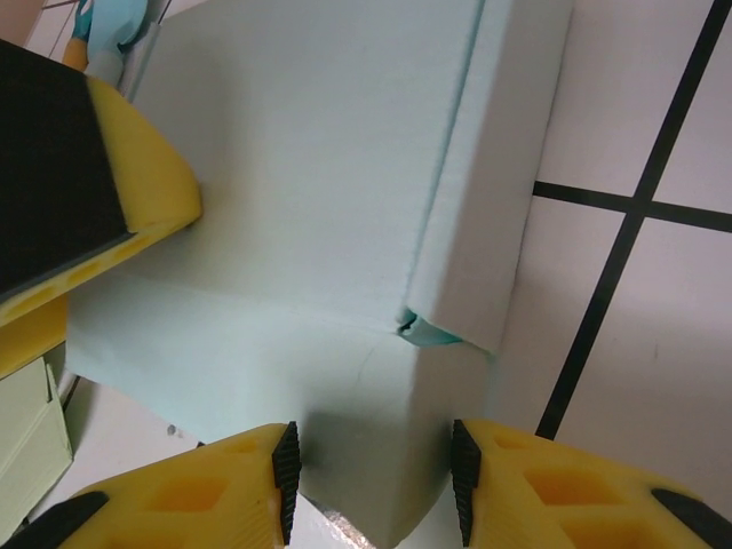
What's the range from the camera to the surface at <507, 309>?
4.4 inches
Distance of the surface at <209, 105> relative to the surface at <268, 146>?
1.4 inches
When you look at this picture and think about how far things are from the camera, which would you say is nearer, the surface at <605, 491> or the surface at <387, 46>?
The surface at <605, 491>
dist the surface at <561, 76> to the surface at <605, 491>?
4.1 inches
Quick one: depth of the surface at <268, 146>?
4.5 inches
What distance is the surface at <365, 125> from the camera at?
3.9 inches
